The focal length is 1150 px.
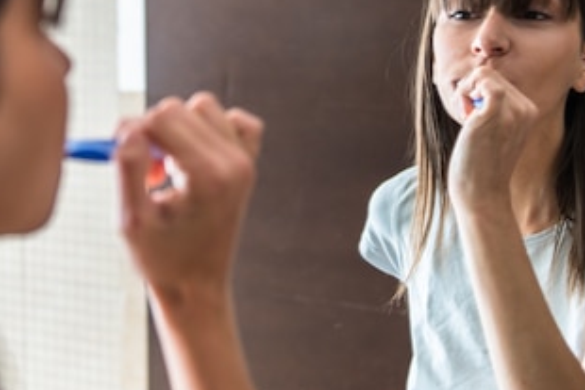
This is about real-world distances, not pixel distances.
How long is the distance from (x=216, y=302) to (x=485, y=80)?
24 cm

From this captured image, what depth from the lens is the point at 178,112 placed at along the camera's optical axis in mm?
541

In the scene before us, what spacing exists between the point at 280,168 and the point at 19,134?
36 cm

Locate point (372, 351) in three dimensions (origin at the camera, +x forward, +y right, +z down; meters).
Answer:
(0.79, 0.05, 0.11)

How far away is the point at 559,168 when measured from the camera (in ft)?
2.35

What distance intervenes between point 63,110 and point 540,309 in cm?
35

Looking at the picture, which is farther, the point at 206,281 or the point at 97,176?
the point at 97,176

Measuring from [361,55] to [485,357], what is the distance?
0.70 ft

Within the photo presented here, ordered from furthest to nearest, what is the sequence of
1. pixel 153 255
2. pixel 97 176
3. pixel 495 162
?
pixel 97 176 → pixel 495 162 → pixel 153 255

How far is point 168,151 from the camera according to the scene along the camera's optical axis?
542 mm

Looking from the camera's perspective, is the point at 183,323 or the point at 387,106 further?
the point at 387,106

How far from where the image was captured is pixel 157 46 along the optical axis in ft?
2.79

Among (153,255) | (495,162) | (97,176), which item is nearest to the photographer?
(153,255)

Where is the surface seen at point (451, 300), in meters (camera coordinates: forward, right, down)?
(0.75, 0.10, 0.07)

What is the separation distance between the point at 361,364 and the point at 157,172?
0.25 meters

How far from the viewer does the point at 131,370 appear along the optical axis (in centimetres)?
90

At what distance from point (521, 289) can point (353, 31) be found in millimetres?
203

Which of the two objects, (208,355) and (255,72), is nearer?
(208,355)

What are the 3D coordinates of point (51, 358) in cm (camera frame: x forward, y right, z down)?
(95, -20, 14)

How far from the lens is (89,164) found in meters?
0.91

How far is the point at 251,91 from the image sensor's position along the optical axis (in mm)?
816

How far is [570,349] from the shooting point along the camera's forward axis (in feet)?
2.33

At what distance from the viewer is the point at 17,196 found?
0.48m
